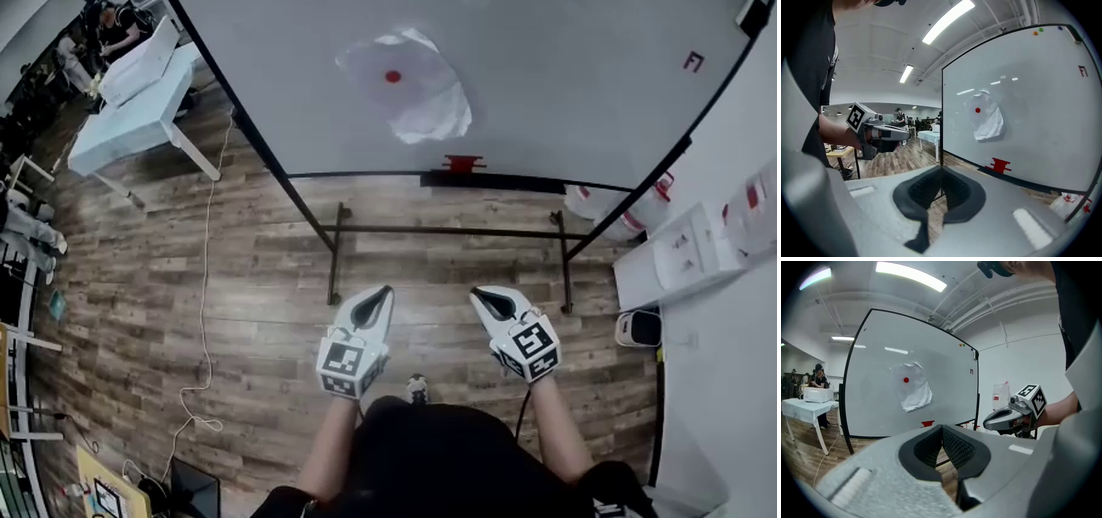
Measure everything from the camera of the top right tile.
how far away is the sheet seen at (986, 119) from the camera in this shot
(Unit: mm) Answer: 412 mm
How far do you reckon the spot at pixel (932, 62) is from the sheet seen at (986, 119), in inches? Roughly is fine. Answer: 142 in
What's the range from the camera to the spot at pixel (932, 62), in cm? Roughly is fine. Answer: 263 cm
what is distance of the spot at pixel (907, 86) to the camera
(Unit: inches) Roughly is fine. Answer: 156 in
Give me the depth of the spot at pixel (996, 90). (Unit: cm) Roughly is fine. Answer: 35 cm
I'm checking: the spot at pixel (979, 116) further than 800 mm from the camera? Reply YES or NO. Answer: NO
